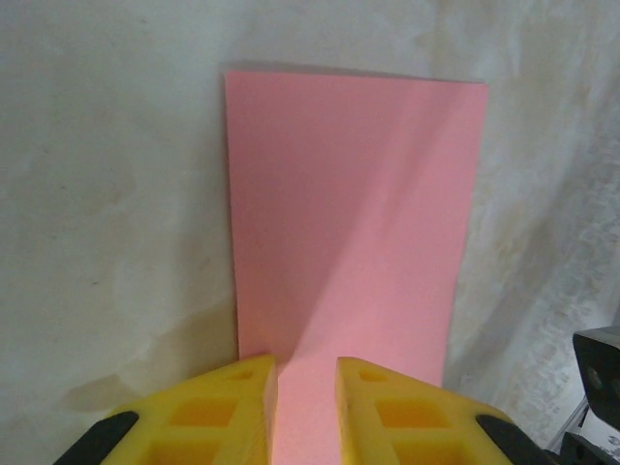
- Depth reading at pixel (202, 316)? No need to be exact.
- Pixel (202, 316) sits 8cm from the camera.
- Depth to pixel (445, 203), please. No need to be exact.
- From where the picture was taken, pixel (445, 203) is about 13cm away.
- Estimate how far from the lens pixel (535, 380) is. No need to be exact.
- The photo places pixel (535, 380) at a depth of 30cm.
